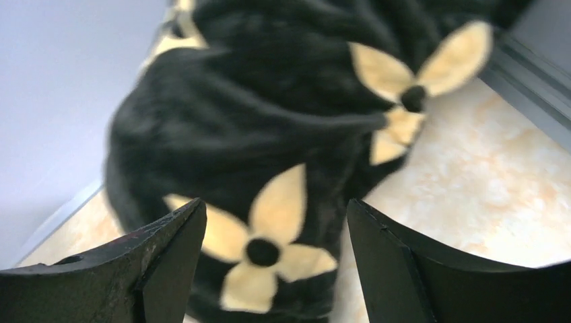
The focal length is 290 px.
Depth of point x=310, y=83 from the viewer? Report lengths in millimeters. 228 millimeters
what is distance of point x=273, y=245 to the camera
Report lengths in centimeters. 25.8 centimeters
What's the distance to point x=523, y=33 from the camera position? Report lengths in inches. 13.0 inches
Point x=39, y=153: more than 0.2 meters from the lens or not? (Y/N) Y
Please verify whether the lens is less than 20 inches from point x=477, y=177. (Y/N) Y
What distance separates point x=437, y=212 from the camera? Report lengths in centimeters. 32.8 centimeters
